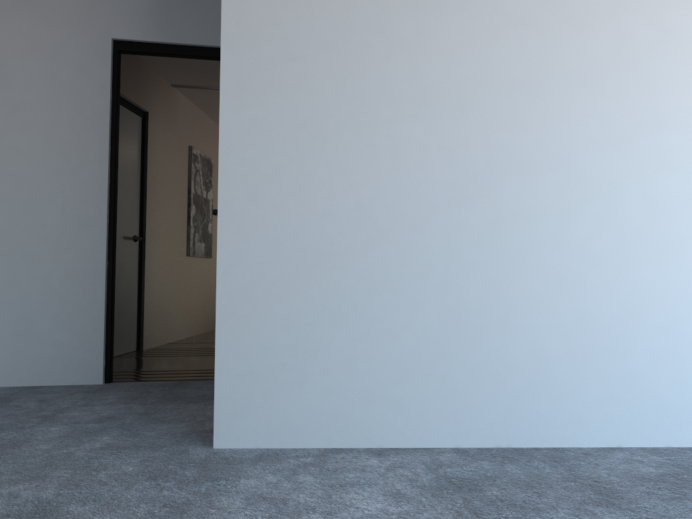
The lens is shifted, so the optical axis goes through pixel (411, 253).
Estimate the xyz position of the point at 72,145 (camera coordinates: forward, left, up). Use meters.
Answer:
(3.56, 2.03, 0.65)

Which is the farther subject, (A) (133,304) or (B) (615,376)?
(A) (133,304)

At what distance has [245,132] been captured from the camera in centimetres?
229

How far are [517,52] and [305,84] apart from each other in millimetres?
841

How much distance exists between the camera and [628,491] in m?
1.81

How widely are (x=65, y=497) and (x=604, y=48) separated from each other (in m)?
2.41

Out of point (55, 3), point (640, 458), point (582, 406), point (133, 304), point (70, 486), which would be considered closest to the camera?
point (70, 486)

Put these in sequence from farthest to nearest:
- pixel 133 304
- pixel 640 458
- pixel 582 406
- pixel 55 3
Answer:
pixel 133 304, pixel 55 3, pixel 582 406, pixel 640 458

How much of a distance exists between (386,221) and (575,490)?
3.73ft

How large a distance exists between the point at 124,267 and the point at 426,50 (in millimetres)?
3650

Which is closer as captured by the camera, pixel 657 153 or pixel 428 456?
pixel 428 456

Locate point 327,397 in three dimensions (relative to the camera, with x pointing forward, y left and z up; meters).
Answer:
(2.26, 0.32, -0.54)

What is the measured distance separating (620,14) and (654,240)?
90 centimetres

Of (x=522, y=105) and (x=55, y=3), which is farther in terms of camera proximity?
(x=55, y=3)

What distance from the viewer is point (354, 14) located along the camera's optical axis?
232 cm

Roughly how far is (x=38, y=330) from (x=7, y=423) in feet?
3.38

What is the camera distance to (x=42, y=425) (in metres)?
2.56

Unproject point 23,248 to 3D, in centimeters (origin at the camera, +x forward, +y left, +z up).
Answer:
(349, 227, 3)

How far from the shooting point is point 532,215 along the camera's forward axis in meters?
2.31

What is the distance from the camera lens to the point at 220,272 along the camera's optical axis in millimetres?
2260

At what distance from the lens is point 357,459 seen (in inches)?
82.9

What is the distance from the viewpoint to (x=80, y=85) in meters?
3.58

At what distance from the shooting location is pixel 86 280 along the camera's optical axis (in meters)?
3.54
